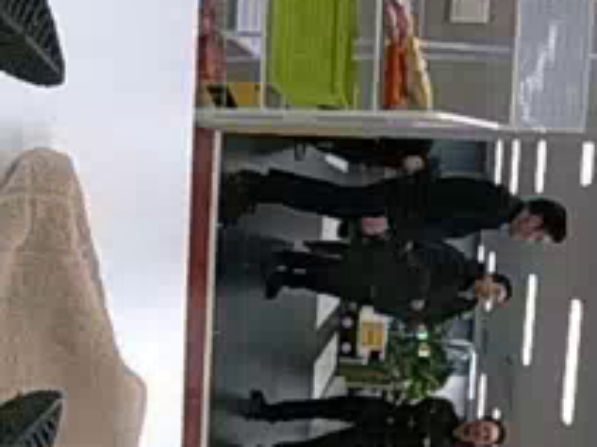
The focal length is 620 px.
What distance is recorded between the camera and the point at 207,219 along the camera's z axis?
10.276 feet

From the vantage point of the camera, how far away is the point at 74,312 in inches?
14.03

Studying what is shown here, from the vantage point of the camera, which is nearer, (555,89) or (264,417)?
(555,89)

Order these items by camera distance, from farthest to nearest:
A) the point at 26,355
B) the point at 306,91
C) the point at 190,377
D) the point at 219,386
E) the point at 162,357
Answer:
the point at 219,386
the point at 190,377
the point at 306,91
the point at 162,357
the point at 26,355

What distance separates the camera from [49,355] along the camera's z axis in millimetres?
365

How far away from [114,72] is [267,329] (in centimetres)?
413.6

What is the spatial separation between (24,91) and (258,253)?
3818mm

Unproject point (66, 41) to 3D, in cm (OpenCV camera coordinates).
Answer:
(-15.0, -11.9, 40.1)

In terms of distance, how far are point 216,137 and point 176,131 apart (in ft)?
8.714

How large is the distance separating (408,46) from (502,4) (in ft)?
2.685

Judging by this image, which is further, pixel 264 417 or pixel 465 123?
pixel 264 417

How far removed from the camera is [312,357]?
21.232ft

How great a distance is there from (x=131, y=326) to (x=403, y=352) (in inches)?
334.20

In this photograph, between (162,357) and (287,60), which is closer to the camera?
(162,357)

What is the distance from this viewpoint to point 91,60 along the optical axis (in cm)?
43.4

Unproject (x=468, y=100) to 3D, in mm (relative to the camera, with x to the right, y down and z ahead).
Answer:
(591, -427, 2132)

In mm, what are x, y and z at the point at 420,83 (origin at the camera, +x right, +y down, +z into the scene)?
(286, -328, 1440)

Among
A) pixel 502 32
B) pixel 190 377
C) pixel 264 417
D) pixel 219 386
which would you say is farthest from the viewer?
pixel 264 417

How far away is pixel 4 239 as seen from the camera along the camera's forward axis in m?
0.317

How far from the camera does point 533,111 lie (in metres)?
1.616

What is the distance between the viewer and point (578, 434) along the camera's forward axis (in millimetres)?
5537

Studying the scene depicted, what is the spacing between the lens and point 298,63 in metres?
1.488

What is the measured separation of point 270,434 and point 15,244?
4.706 meters
